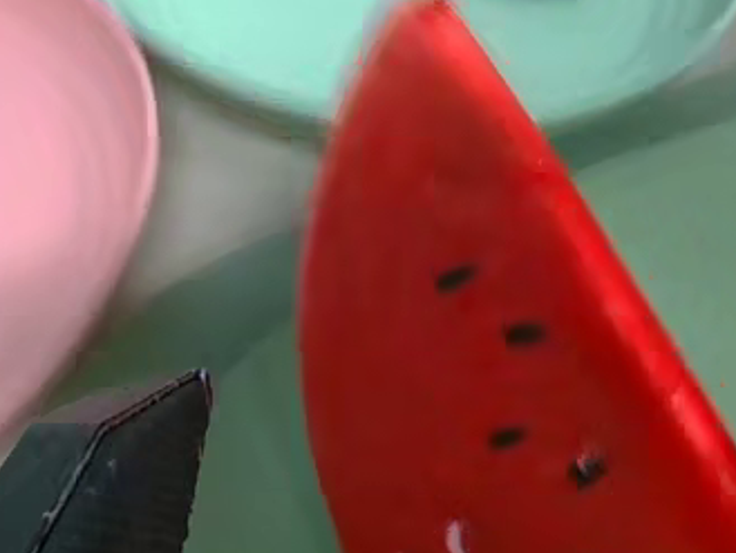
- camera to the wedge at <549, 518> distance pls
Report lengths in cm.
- Estimated at 10.3 centimetres.
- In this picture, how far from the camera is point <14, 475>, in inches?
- 2.8 inches or so.
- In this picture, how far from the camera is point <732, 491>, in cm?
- Point <732, 491> sits about 8.5 centimetres away.
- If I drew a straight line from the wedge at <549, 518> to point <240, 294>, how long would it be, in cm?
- The distance is about 10.7 centimetres.
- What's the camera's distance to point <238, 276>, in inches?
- The depth is 7.8 inches.
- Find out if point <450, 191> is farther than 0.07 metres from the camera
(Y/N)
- Y
